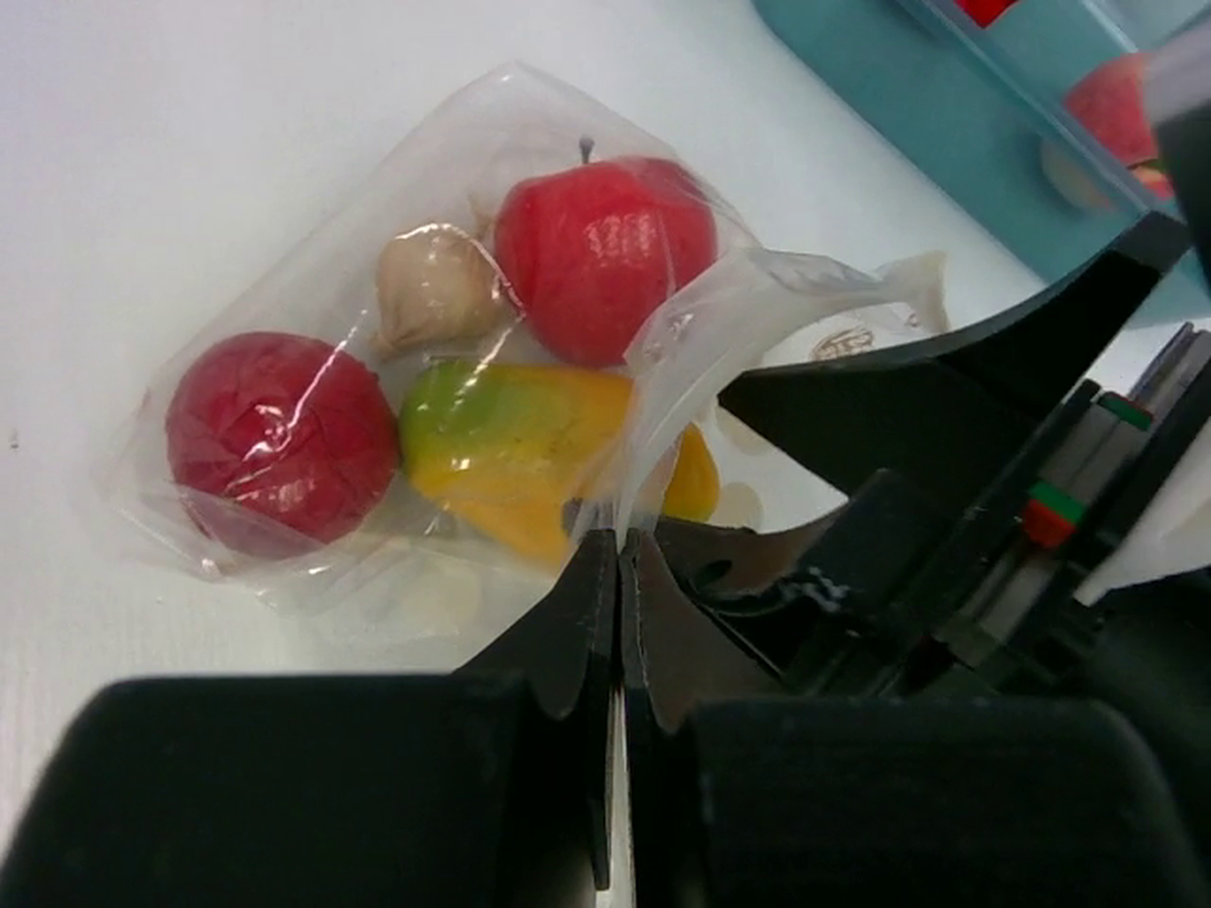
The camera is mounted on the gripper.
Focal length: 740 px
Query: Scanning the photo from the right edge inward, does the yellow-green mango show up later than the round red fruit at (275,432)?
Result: no
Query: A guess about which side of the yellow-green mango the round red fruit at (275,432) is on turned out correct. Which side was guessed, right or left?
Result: left
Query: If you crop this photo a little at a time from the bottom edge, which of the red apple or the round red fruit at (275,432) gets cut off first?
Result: the round red fruit
